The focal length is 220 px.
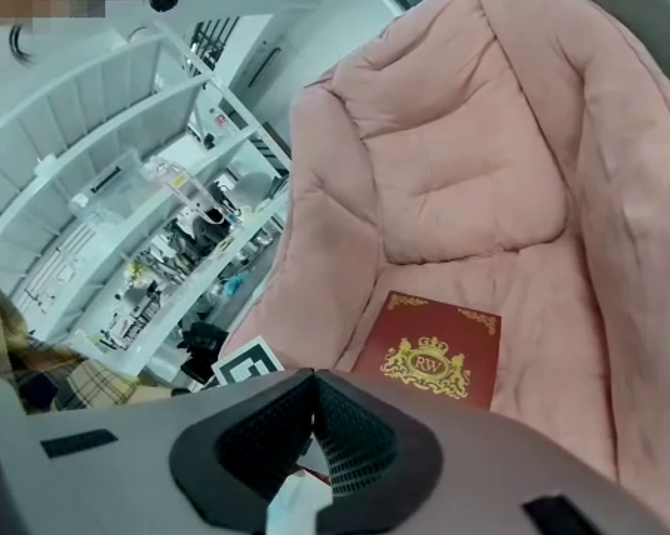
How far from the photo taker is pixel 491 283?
0.330 metres

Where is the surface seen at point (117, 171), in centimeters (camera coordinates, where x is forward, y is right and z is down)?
(69.2, -96.8, -42.5)

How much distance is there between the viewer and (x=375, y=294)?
17.23 inches

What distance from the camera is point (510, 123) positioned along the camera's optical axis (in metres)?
0.281

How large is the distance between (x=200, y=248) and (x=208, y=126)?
3.656 feet

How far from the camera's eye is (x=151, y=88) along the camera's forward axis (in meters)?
1.017

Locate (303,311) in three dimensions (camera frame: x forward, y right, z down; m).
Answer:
(0.354, -0.051, 0.072)

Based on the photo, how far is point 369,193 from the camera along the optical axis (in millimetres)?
480

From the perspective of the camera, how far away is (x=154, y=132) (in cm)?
94.6

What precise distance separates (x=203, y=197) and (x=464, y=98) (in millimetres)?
1592

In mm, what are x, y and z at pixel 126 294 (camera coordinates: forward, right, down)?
(2409, -2905, 417)

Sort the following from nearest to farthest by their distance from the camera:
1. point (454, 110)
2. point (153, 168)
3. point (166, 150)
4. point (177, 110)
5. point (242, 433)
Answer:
point (242, 433), point (454, 110), point (153, 168), point (177, 110), point (166, 150)

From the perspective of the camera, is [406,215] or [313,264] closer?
[313,264]

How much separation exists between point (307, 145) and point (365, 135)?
0.134 m

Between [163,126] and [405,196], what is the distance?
4.752 ft

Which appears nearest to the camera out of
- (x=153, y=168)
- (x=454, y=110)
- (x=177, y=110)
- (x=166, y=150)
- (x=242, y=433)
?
(x=242, y=433)

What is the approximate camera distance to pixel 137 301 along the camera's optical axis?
8.093ft

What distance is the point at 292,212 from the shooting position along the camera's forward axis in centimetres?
47.3

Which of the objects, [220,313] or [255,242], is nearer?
[220,313]

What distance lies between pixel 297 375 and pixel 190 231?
207.9 cm

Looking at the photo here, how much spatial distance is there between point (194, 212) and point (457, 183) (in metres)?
1.741

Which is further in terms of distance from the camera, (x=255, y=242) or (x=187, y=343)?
(x=255, y=242)

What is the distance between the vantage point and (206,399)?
2.93 inches
